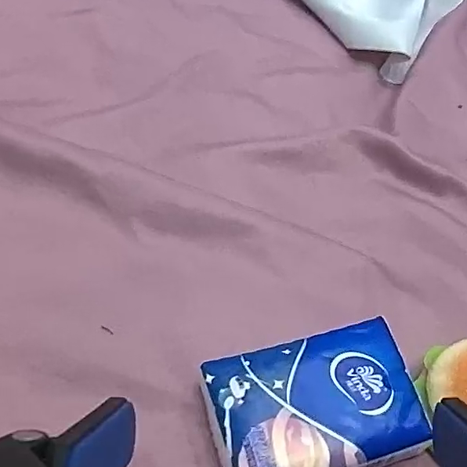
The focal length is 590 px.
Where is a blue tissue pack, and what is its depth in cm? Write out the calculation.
Pixel: (307, 414)
Opposite edges: (214, 439), (412, 384)
Size in pixels = √((412 − 214)² + (439 − 384)²) = 205 px
Actual size ≈ 7.4 cm
Depth = focal length × actual size ÷ size in pixels = 590 × 7.4 ÷ 205 = 21.3 cm
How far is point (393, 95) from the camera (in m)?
0.359
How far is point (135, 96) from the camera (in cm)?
30.4
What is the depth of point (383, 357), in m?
0.214
